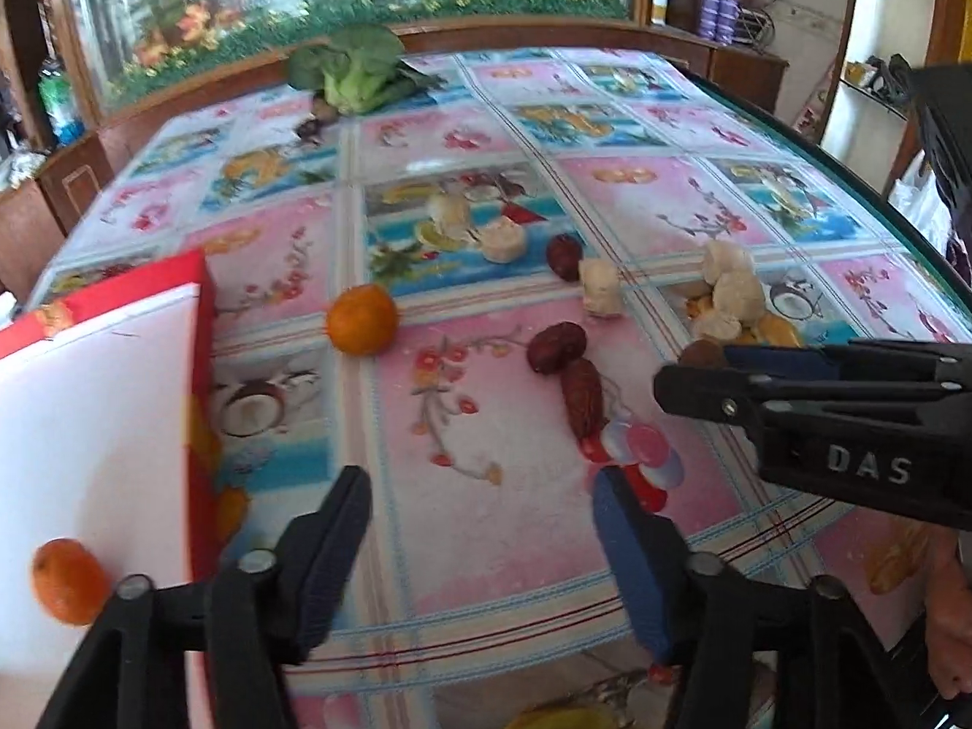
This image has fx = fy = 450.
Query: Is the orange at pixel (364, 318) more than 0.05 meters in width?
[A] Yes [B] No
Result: [B]
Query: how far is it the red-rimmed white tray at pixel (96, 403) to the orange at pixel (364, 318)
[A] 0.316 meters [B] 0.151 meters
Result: [B]
